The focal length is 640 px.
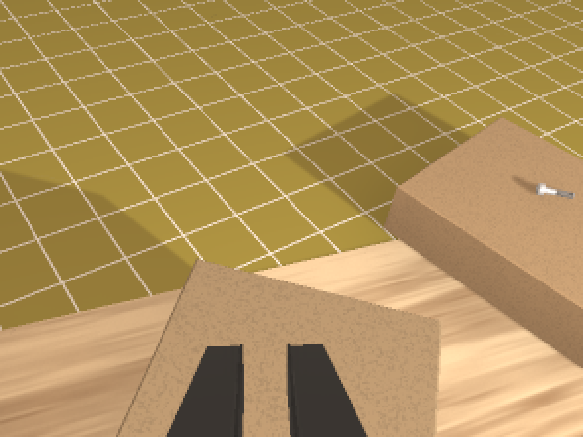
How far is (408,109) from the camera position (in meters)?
0.413

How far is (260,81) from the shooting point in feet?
1.364

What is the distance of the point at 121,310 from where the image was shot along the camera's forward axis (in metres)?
0.270

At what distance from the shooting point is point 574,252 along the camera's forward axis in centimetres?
28.9

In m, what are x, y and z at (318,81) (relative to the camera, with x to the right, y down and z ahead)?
(0.017, -0.091, 0.424)

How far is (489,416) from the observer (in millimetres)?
257

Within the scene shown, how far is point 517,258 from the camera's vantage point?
0.923 feet

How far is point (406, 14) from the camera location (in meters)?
0.513

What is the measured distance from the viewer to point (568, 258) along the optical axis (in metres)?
0.286
